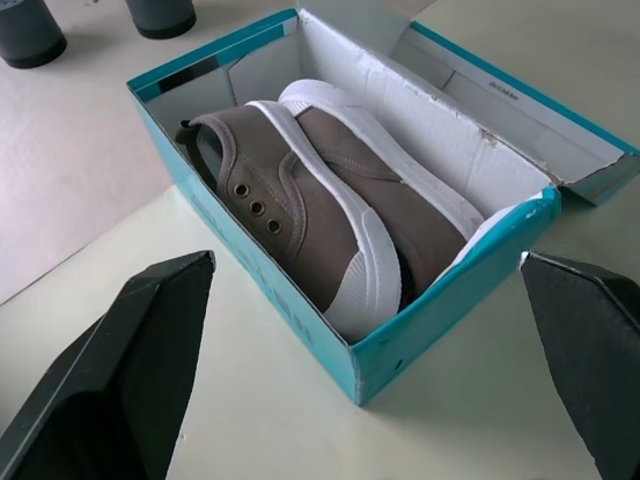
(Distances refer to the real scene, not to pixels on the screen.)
The direct distance between the spot at pixel <2, 373> and the spot at pixel <546, 331> works out to 29.8 centimetres.
Along the camera's viewing axis, the spot at pixel <396, 376> is 24.3 centimetres out.
The spot at pixel <248, 44> is at a depth of 31.3 centimetres.
Measured from the camera, the spot at pixel <355, 218> is 24.0 centimetres away.
The spot at pixel <546, 331> sits 9.1 centimetres from the camera.
Of the spot at pixel <552, 270> and the spot at pixel <286, 352>, the shallower in depth is the spot at pixel <552, 270>.
The distance separating the spot at pixel <396, 376> and the spot at pixel <286, 352> is roughly 6.3 centimetres.
distance from the spot at pixel <248, 44> to the spot at pixel <552, 270> is roughly 28.0 centimetres
